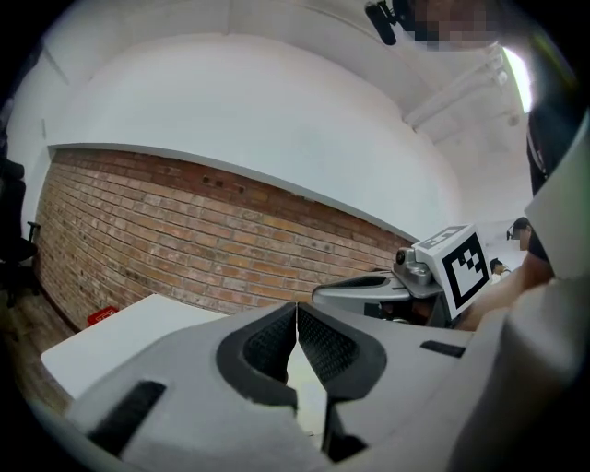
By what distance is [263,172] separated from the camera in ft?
1.846

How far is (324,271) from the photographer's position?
75.3cm

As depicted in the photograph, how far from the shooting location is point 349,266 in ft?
2.635

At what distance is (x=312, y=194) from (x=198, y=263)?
643 millimetres

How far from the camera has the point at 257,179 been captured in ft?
2.063

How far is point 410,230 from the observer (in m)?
0.829

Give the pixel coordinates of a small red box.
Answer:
(101,315)

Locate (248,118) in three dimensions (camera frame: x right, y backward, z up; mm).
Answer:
(-226, -559, 578)

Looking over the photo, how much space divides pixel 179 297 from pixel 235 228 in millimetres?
453

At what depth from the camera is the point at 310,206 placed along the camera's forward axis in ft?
2.502

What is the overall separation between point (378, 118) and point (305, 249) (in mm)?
1286

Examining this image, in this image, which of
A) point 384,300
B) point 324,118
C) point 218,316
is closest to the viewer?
point 384,300

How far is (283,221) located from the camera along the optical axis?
2.341ft

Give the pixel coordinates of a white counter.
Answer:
(120, 341)

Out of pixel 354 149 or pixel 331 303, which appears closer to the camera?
pixel 331 303

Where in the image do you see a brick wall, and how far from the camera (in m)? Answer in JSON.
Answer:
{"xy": [184, 240], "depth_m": 0.571}

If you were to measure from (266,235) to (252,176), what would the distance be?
294mm

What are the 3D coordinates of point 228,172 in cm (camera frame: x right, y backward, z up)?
(-34.2, -65.4, 31.9)

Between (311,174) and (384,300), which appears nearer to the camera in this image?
(384,300)

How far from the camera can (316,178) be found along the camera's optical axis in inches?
24.86
